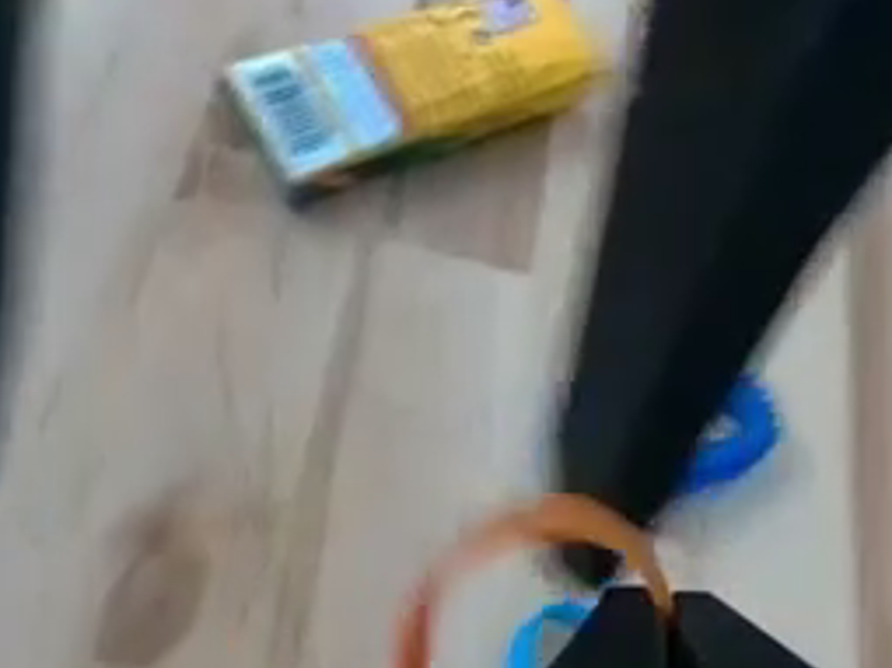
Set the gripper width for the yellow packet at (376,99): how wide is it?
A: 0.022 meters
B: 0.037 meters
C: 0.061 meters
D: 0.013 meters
B
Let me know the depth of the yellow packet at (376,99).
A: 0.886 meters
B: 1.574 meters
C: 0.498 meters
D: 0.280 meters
D
